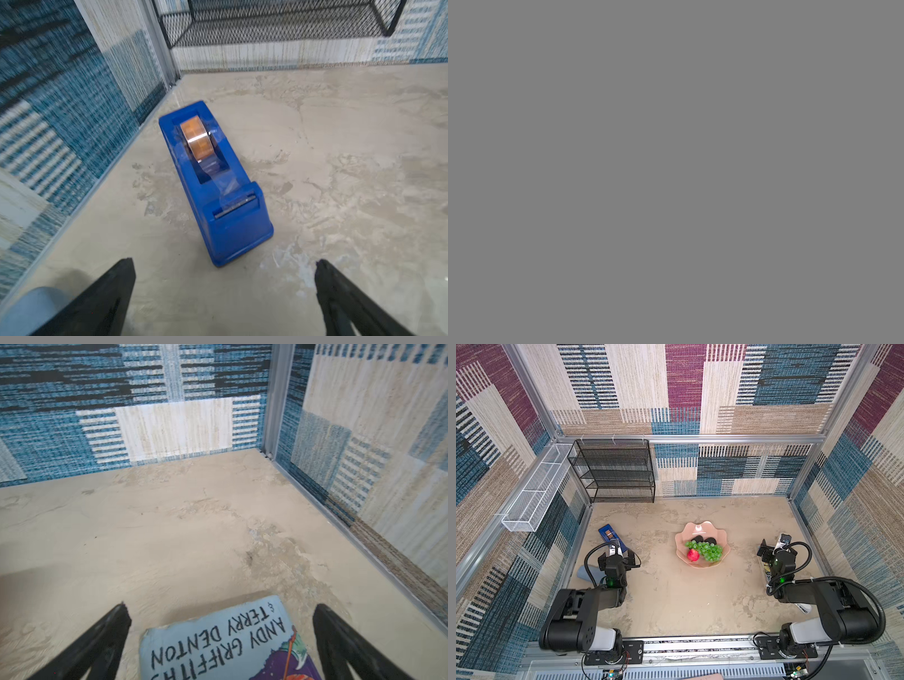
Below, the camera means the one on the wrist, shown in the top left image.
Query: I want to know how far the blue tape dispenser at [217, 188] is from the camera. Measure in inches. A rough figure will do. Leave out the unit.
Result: 6
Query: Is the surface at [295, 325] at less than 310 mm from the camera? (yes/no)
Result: yes
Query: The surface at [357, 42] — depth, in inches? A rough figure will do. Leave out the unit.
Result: 14
